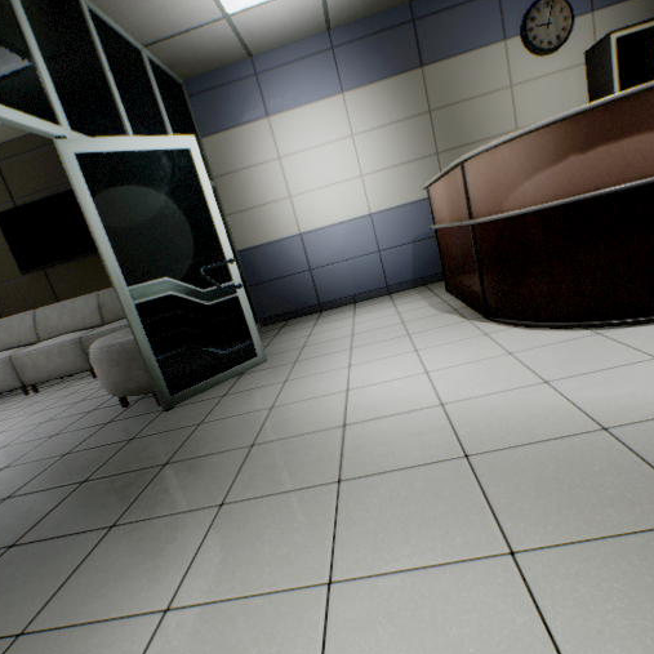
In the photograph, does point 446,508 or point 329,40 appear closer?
point 446,508

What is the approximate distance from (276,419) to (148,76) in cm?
414

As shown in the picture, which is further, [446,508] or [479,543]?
[446,508]

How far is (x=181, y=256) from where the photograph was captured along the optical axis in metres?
3.36

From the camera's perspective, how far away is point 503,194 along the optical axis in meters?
2.69

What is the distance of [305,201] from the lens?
18.9ft

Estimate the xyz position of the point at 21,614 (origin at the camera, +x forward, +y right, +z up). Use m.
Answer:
(1.32, -1.02, -0.96)

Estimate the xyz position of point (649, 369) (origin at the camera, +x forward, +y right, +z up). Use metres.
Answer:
(1.80, 1.43, -0.19)

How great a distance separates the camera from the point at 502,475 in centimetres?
136

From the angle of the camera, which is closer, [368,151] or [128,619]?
[128,619]

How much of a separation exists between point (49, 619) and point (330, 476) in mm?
1026

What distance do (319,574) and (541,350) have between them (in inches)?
72.4

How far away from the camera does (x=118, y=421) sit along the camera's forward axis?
3.29 metres

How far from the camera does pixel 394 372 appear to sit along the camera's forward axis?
2.66 m

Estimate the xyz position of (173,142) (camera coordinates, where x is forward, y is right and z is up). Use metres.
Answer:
(3.37, -1.19, 1.42)

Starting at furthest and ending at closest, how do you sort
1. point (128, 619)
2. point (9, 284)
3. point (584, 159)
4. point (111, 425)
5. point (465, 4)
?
point (9, 284) > point (465, 4) > point (111, 425) > point (584, 159) > point (128, 619)

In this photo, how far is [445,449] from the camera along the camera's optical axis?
1.61 metres

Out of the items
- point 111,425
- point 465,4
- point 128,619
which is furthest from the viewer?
point 465,4

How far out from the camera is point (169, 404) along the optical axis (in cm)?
320

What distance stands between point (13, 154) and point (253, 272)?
3597mm

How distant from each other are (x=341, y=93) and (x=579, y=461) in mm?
5356

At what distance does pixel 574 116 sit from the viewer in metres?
2.24

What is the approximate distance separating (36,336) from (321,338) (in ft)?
15.3
